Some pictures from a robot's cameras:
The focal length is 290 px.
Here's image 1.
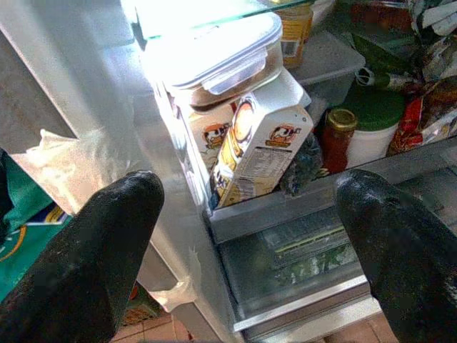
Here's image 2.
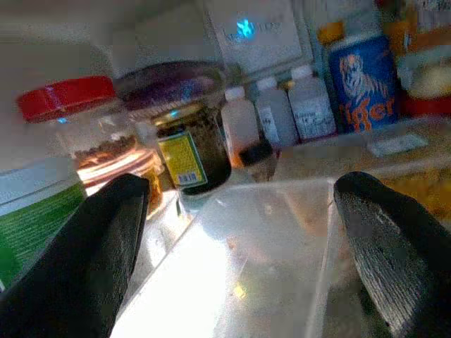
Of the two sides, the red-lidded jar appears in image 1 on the right.
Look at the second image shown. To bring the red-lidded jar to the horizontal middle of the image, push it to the right.
